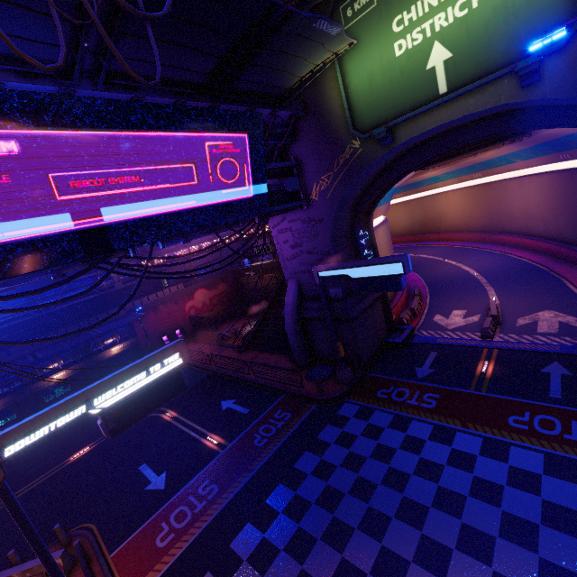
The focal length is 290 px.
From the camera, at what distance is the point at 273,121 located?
45.6 ft

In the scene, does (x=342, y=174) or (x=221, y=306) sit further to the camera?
(x=221, y=306)

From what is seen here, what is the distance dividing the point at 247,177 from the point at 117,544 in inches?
636

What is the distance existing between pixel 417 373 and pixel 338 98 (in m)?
15.2

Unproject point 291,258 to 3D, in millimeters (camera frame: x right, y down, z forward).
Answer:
(216, -2069, 19766)

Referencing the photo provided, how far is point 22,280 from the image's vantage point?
8.62m

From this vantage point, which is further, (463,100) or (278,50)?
(463,100)

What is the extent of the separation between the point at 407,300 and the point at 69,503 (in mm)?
27209

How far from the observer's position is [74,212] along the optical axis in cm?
841

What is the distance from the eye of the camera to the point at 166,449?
16484 millimetres

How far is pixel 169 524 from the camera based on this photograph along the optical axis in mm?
11805

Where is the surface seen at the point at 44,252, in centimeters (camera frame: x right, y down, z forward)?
(-685, -100, 811)

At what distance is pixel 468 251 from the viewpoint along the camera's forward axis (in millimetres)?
37312

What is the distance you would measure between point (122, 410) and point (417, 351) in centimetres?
1677

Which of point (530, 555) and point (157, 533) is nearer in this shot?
point (530, 555)

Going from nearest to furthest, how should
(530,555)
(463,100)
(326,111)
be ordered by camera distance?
(530,555), (463,100), (326,111)

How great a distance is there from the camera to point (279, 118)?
15039 millimetres

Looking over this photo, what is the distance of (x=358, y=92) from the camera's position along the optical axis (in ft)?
41.9

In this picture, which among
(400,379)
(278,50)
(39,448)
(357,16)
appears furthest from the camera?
(39,448)

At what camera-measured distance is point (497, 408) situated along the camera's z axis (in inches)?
497

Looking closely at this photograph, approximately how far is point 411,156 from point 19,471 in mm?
30482

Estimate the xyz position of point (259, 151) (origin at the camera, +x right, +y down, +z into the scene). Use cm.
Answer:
(-133, -622, 1314)

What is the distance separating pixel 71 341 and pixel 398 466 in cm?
2627
